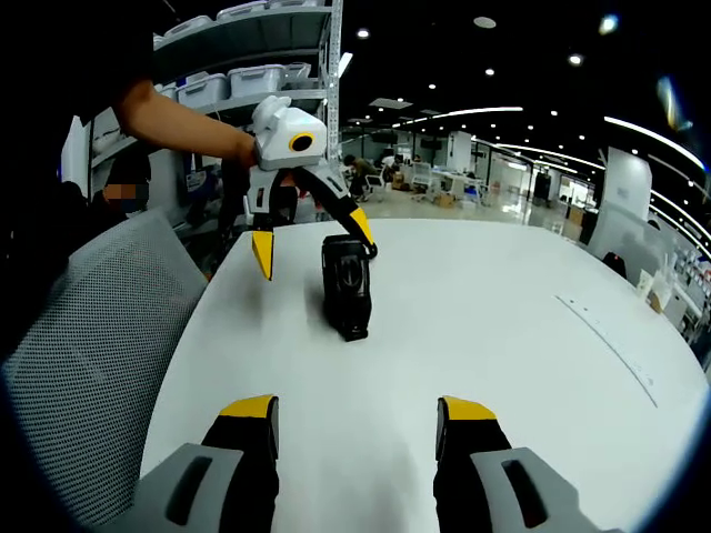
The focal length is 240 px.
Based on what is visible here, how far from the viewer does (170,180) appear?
1668 mm

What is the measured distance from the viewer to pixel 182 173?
185.2 cm

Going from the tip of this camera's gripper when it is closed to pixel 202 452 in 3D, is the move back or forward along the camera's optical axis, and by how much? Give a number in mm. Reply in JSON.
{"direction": "back", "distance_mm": 79}

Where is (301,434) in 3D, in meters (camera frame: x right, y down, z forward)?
(-0.043, 0.113, 0.146)

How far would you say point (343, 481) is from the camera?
0.380ft

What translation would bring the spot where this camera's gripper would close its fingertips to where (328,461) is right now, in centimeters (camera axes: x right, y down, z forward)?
(-2.5, 6.2, 0.3)

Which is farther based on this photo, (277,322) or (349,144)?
(349,144)

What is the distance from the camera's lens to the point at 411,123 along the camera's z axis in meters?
4.70

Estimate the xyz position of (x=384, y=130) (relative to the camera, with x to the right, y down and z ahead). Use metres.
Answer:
(0.635, -3.729, 4.845)

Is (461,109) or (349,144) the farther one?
(349,144)

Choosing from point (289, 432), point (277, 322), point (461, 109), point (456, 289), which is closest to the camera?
point (289, 432)

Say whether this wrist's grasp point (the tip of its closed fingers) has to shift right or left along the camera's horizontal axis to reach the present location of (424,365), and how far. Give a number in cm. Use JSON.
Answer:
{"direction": "right", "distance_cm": 5.9}

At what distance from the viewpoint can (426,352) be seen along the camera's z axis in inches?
8.74

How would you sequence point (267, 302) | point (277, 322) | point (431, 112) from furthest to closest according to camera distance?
1. point (431, 112)
2. point (267, 302)
3. point (277, 322)

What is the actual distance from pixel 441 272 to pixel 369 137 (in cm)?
572.6

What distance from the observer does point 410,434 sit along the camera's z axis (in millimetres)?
148

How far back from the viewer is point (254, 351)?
8.53 inches

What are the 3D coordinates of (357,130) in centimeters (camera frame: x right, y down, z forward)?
(-4.2, -373.8, 488.3)

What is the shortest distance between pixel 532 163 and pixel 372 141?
164.07 inches

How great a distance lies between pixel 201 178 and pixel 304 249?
239.7cm

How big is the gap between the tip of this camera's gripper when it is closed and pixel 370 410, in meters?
0.06

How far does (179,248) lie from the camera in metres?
0.30

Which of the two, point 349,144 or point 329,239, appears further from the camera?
point 349,144

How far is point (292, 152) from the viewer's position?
0.22 m

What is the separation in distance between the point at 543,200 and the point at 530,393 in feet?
20.40

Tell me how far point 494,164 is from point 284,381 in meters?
6.18

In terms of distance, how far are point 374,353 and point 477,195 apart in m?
4.86
